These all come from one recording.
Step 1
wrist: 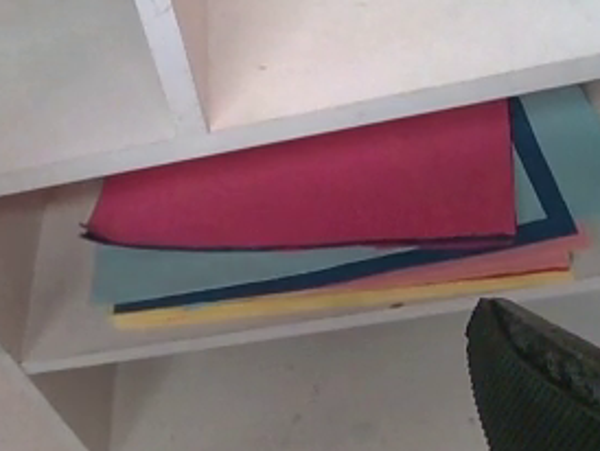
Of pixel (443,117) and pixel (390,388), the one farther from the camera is pixel (390,388).
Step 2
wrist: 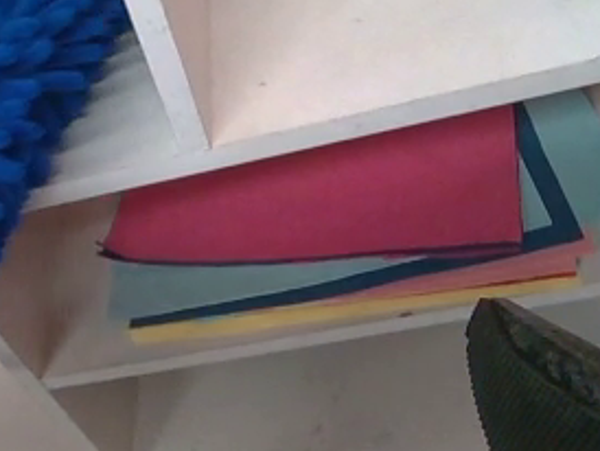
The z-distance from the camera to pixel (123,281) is 17.2 inches.
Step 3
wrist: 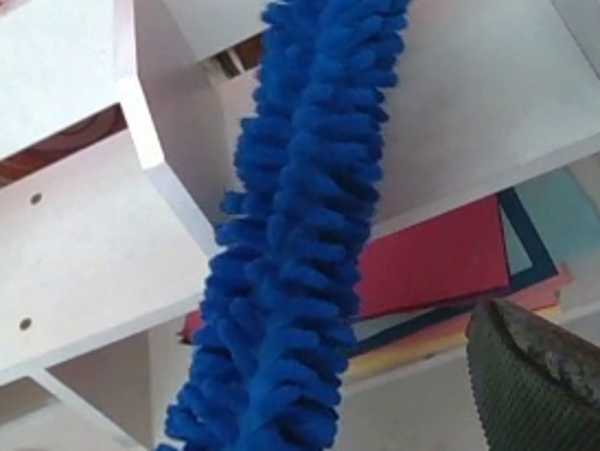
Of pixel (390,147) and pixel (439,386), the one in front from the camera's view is pixel (390,147).
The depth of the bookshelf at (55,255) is 19.3 inches.
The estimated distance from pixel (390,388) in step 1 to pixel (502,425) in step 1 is 14.6 inches.
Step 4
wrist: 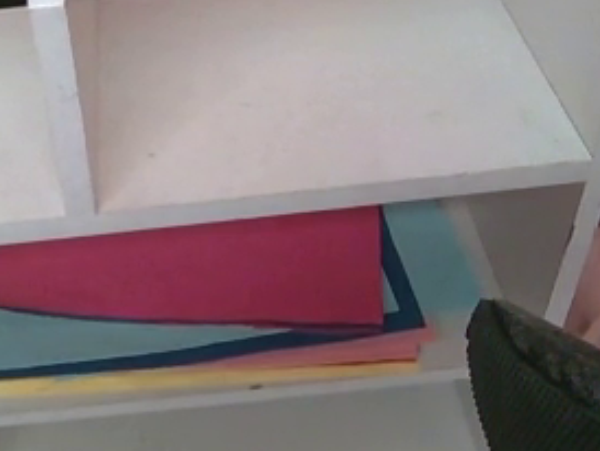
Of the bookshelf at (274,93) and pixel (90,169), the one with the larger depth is the bookshelf at (274,93).
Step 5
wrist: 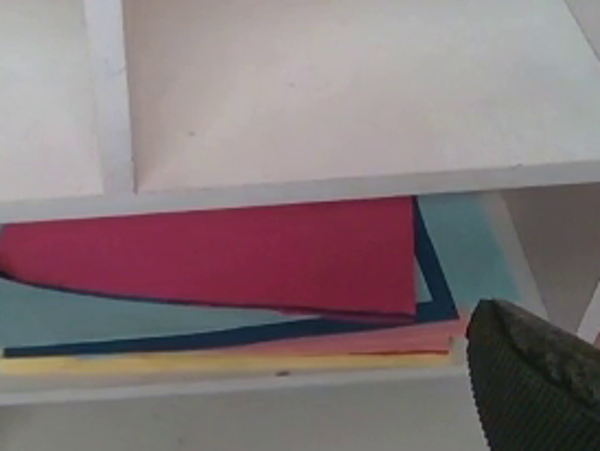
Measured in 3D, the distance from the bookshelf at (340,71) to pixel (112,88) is 4.4 inches.
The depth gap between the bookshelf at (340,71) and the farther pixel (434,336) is 2.4 inches.
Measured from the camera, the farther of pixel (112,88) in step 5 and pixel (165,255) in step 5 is pixel (165,255) in step 5.
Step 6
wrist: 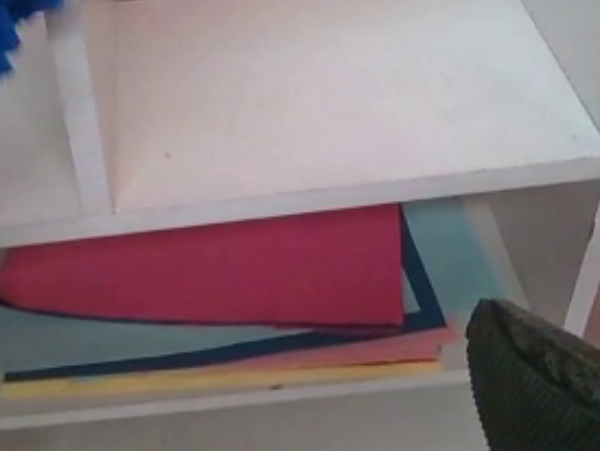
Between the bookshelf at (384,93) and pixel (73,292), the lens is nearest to the bookshelf at (384,93).
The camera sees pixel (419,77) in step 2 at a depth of 12.2 inches.
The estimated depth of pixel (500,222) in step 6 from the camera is 18.3 inches.
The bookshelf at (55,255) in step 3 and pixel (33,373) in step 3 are 2.8 inches apart.
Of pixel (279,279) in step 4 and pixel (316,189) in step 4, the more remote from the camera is pixel (279,279) in step 4.
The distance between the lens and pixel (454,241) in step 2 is 15.9 inches.
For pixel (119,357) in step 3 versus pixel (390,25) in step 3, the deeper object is pixel (119,357) in step 3.
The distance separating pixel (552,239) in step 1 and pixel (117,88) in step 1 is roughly 7.8 inches.
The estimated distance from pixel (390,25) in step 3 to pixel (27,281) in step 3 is 10.1 inches.
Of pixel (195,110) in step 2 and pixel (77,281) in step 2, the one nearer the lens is pixel (195,110) in step 2.
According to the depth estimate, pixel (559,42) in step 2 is 12.0 inches from the camera.
